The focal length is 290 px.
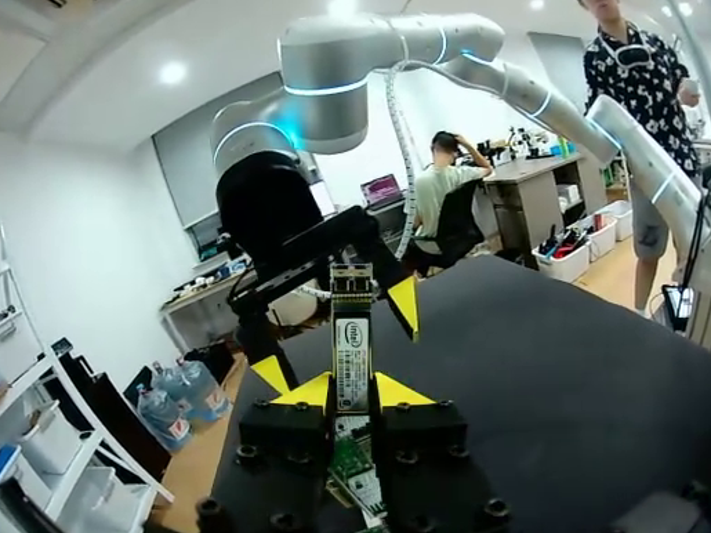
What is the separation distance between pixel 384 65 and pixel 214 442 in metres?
1.97

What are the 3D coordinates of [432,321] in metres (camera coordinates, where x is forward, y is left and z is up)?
(0.546, -0.151, -0.106)

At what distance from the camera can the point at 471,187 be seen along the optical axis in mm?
1729

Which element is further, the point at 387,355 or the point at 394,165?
the point at 394,165

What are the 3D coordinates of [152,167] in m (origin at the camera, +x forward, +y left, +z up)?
(2.660, 2.379, 1.161)

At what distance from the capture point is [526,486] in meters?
0.18

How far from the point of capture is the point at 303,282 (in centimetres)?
22.0

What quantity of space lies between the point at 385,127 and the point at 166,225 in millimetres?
2720

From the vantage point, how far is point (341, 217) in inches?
8.60

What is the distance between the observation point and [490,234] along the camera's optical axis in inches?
101.53

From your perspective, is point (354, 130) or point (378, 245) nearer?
point (378, 245)

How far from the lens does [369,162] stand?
9.620 ft

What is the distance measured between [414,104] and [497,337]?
121.33 inches

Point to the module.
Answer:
[351, 344]

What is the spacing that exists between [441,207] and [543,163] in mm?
1098

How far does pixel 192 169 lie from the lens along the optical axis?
2753 millimetres

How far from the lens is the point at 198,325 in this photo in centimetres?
285.7

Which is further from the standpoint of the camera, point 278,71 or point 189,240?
point 189,240
